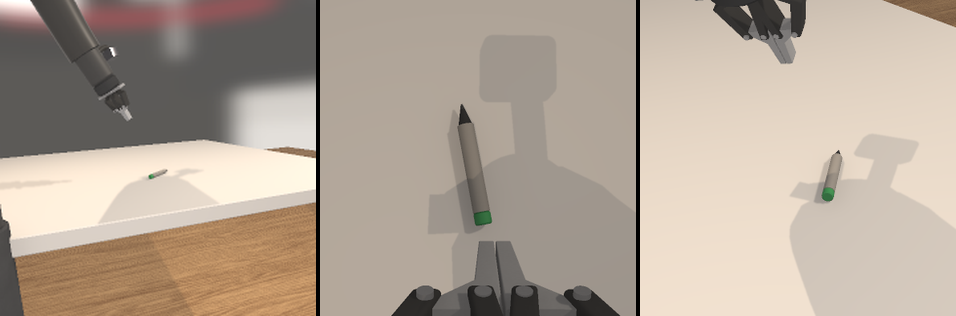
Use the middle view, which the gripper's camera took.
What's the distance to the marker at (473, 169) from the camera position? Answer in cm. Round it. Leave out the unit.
30

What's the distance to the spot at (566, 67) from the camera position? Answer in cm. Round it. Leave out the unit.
35

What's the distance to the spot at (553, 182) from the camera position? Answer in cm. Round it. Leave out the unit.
33

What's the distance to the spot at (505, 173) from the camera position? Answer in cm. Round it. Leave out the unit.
32

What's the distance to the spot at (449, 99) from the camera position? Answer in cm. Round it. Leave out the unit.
32

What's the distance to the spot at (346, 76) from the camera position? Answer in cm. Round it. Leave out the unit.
31

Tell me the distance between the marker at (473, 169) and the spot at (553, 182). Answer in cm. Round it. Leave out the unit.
7

